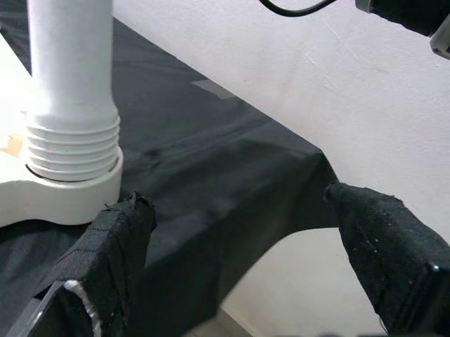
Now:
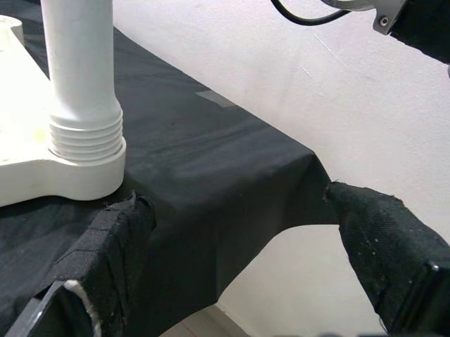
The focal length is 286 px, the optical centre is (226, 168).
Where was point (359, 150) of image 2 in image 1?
[365, 146]
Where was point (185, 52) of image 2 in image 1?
[179, 35]
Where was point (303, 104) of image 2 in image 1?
[306, 96]
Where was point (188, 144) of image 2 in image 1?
[186, 143]
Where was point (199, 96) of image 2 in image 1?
[195, 86]
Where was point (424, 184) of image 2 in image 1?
[432, 183]
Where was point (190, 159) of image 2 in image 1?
[189, 162]
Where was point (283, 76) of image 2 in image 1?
[285, 64]
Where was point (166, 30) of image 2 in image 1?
[158, 10]
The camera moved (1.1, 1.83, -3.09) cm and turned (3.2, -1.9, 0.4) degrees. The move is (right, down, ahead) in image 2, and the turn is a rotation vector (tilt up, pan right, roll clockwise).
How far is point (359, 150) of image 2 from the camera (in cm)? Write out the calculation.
Same point in image 1: (365, 146)
Lens distortion: small
Corrected for the turn = (365, 146) rotated by (-3.2, 1.9, -0.4) degrees = (376, 161)
Shift in x = 376 - 359 = 17 px
Pixels from centre = 376 - 226 = 150 px
Depth = (focal length * move right - pixels from centre * move ahead) / shift = (286 * 1.1 - 150 * (-3.09)) / 17 = (314.6 - (-463.5)) / 17 = 778.1 / 17 = 45.8 cm
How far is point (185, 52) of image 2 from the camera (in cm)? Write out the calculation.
Same point in image 1: (179, 35)
Lens distortion: small
Corrected for the turn = (179, 35) rotated by (-3.2, 1.9, -0.4) degrees = (189, 55)
Shift in x = 189 - 185 = 4 px, too small to triangulate
Depth ~ 60.7 cm
